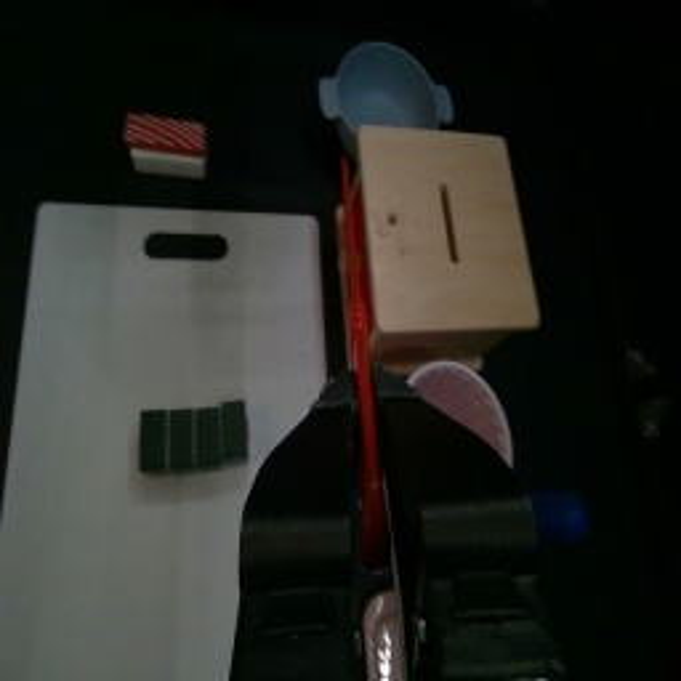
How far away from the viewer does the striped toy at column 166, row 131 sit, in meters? about 0.411 m
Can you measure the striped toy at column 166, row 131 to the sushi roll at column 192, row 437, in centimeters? about 23.0 cm
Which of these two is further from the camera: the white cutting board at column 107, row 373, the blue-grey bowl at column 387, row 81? the blue-grey bowl
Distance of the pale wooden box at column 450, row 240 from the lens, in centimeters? about 37.5 cm
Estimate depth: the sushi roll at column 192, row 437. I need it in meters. about 0.355 m
